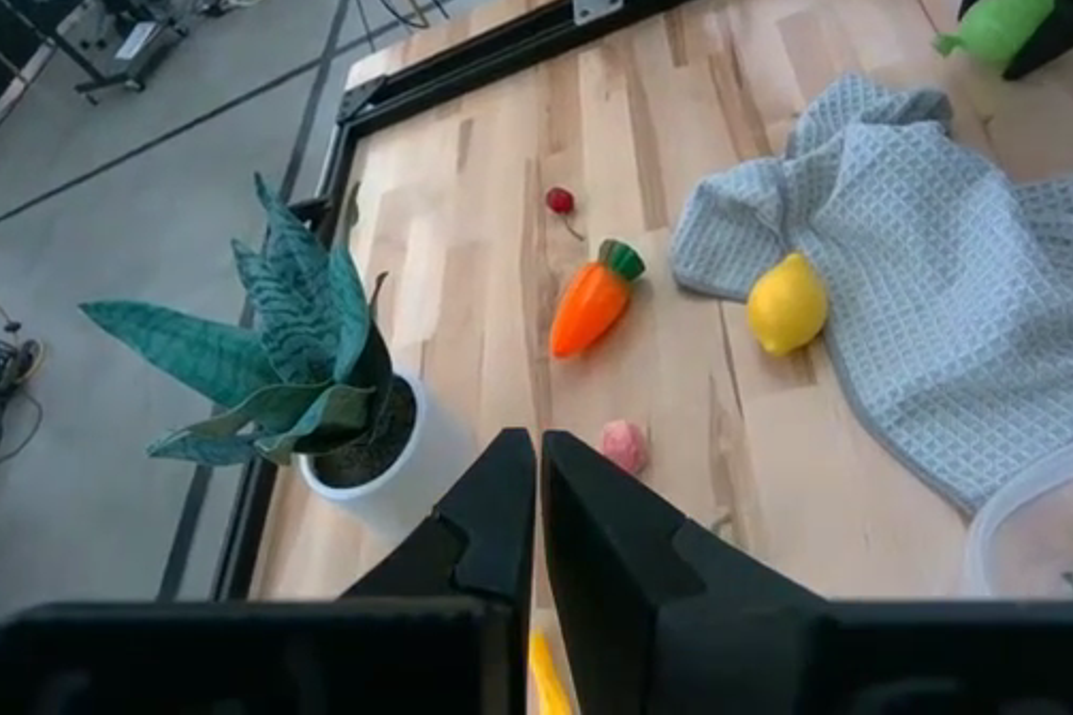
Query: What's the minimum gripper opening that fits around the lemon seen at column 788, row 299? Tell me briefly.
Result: roughly 5.0 cm
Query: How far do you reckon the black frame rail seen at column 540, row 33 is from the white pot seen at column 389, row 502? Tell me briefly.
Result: Just about 52.3 cm.
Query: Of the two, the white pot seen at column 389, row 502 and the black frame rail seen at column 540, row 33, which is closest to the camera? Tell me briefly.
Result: The white pot, it seems.
